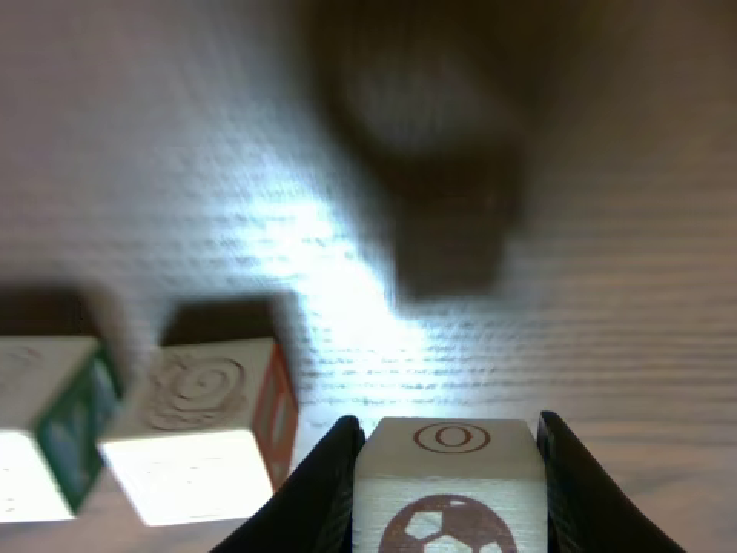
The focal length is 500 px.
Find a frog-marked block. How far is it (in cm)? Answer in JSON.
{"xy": [37, 390], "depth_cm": 10.4}
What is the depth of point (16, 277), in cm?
10.9
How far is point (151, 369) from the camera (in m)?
0.115
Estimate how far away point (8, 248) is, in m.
0.106
